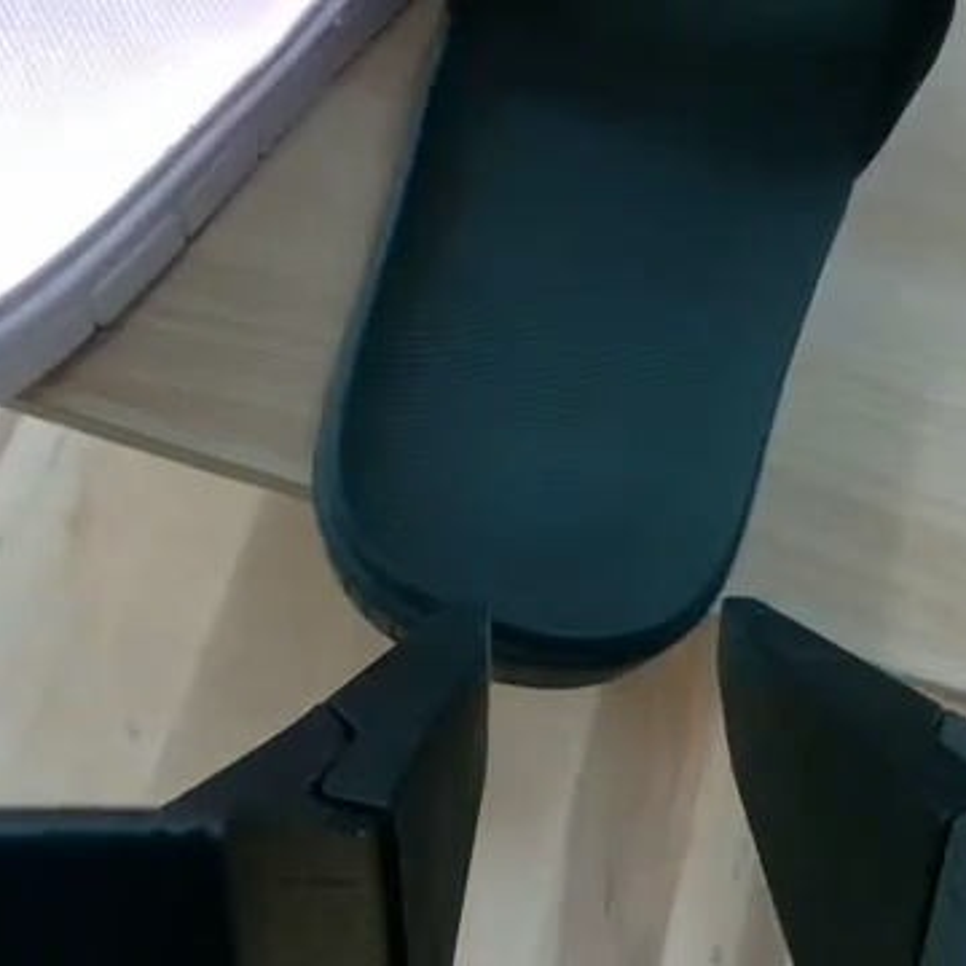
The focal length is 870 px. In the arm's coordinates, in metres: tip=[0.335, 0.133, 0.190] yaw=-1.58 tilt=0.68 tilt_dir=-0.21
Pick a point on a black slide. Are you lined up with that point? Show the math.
Black slide: at (653, 132)
Spot straight below the gripper: (590, 661)
Error right in the picture: about 0.016 m
Error up in the picture: about 0.101 m
Picture right, in the arm's axes = (cos(yaw), sin(yaw)) = (cos(-1.58), sin(-1.58)) = (-0.009, -1.000)
Picture up, in the arm's axes = (-sin(yaw), cos(yaw)) = (1.000, -0.009)
Move = error right * picture right + error up * picture up = 0.016 * (-0.009, -1.000) + 0.101 * (1.000, -0.009) = (0.101, -0.017) m
New position = tip + move = (0.335, 0.133) + (0.101, -0.017) = (0.436, 0.116) m
Length of the move = sqrt(0.101^2 + (-0.017)^2) = 0.102 m
Lined up (within 0.02 m)? 0.102 >= 0.02, so no
